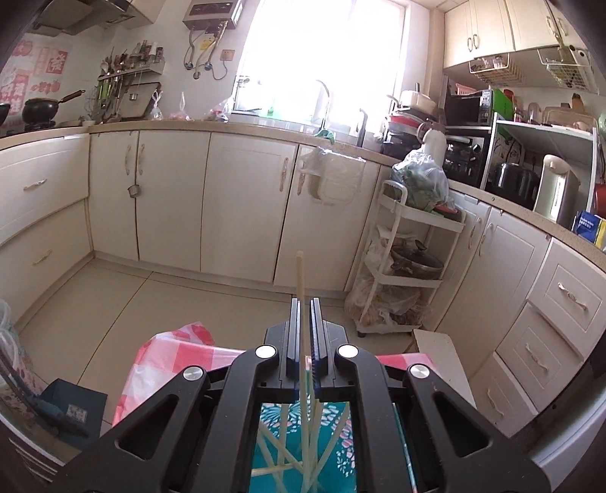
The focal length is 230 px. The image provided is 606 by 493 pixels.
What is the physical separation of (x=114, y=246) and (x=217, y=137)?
0.821 meters

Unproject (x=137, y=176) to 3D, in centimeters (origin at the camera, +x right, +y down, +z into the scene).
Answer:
(-75.6, -32.1, 85.1)

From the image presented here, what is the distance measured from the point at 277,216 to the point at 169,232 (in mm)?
531

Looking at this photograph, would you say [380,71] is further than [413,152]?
Yes

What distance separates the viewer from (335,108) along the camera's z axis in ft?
4.446

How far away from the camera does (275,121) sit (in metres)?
1.325

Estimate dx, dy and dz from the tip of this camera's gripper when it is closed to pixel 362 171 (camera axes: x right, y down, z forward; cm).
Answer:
(23.0, -31.4, 69.1)

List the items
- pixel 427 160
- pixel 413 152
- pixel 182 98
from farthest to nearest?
pixel 182 98 > pixel 413 152 > pixel 427 160

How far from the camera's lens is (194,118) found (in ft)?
3.909

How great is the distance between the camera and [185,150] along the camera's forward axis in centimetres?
84.4

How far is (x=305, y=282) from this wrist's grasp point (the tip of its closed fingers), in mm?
1036

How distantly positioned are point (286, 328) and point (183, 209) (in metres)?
1.017

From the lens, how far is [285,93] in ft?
4.234

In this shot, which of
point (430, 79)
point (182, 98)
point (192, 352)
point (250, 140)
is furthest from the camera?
point (430, 79)

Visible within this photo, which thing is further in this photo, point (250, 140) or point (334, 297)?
point (334, 297)

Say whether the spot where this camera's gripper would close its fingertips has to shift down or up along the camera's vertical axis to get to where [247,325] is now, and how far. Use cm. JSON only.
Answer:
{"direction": "down", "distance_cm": 30.7}

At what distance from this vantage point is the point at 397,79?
1267mm

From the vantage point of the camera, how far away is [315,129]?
1.378 m

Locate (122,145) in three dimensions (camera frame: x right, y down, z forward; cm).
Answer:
(-83.1, -46.8, 77.4)

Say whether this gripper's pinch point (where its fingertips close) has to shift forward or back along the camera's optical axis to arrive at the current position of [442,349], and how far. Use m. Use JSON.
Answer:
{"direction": "forward", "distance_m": 0.484}

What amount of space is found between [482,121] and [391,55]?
858 mm

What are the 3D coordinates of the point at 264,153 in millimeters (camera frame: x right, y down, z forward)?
(-148, -378, 892)

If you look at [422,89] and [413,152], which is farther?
[422,89]

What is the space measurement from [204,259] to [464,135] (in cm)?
158.9

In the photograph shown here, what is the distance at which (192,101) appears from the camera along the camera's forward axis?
116.1 cm

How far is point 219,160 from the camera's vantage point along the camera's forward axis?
0.883m

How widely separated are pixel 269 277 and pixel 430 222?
77.0cm
